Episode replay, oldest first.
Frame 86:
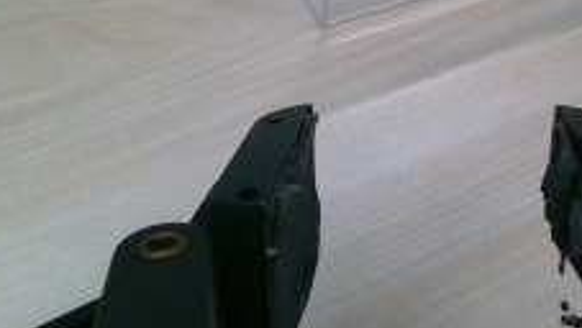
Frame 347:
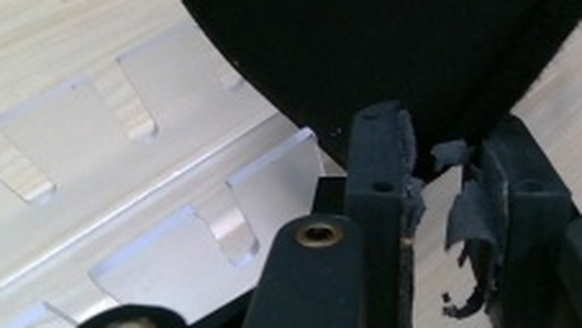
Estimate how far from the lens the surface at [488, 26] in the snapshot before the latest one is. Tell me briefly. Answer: Roughly 195 millimetres.
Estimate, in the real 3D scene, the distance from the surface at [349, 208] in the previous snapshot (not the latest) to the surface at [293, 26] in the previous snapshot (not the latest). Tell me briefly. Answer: About 72 millimetres.
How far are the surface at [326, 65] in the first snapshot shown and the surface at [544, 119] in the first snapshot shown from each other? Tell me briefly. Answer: Somewhere around 75 millimetres.
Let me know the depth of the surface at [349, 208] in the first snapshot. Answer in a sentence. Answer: The camera is 159 millimetres from the surface at [349, 208] in the first snapshot.
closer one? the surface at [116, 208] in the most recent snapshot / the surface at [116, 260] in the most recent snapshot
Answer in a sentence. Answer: Pretty sure it's the surface at [116, 260] in the most recent snapshot.
